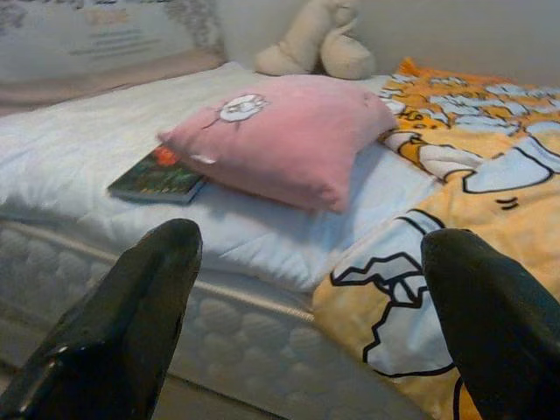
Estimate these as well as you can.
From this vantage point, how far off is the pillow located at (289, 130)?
17.8 in
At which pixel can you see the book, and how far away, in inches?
(157, 175), 22.2 in
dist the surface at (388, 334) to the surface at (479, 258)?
13.6 in
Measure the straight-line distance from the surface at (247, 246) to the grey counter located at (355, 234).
Not in this picture
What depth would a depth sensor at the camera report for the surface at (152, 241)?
3.2 in
